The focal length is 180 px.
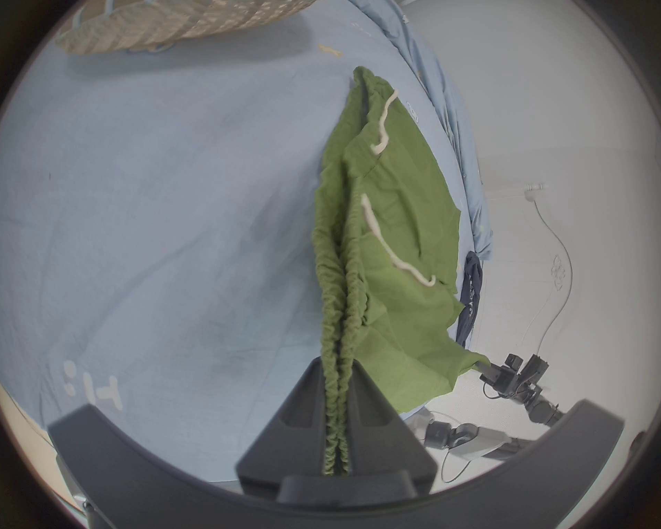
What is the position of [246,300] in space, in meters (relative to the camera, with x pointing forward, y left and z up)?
(0.113, 0.057, -0.024)

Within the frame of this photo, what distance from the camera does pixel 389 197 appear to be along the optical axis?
0.186 meters

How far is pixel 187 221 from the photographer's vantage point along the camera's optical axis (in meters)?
0.087

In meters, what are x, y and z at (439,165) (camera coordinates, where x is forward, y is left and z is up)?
(0.406, -0.300, 0.272)

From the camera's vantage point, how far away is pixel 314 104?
13.6cm

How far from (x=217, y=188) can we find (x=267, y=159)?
1.70 inches

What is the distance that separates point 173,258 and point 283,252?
0.073 metres

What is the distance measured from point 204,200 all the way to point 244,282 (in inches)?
2.28

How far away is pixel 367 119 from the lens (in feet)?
0.524

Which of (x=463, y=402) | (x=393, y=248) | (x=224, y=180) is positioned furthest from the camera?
(x=463, y=402)

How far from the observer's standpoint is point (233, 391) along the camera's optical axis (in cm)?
10.6

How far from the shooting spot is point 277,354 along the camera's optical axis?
0.130m

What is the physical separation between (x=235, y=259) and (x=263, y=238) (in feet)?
0.079

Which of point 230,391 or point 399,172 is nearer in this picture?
point 230,391

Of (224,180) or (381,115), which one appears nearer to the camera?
(224,180)

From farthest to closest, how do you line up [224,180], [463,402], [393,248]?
1. [463,402]
2. [393,248]
3. [224,180]

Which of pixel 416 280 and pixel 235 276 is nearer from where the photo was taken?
pixel 235 276

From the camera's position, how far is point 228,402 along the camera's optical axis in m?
0.102

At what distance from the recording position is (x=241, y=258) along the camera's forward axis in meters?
0.109

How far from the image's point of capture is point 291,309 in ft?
0.449

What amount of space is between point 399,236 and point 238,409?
0.774 ft

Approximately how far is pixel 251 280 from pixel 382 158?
16.7 centimetres

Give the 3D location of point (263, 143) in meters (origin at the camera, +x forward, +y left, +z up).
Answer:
(0.111, 0.049, 0.089)
